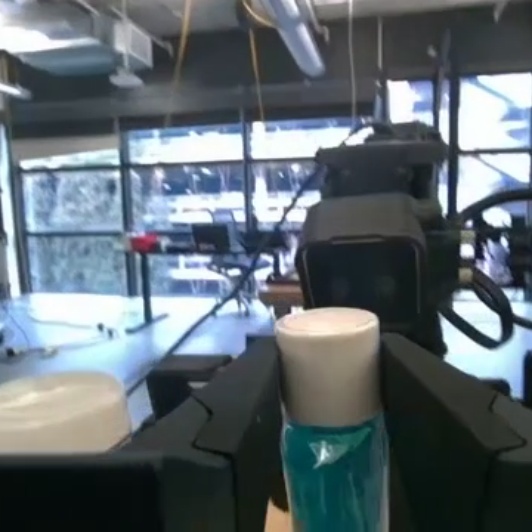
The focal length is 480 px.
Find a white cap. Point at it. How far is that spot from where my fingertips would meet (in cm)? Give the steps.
Where the fingertips would meet: at (332, 354), depth ≈ 11.0 cm
White cap: at (325, 337), depth ≈ 9.4 cm
Forward = object depth - fingertip depth = 9.4 - 11.0 = -1.6 cm
Right of the fingertips ≈ -0.3 cm
Down from the fingertips ≈ -0.6 cm
Total distance = √(forward² + right² + down²) = √((-1.6)² + (-0.3)² + (-0.6)²) = 1.7 cm
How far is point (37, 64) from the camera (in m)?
4.630
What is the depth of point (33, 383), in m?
0.348
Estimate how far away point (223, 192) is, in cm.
469.4
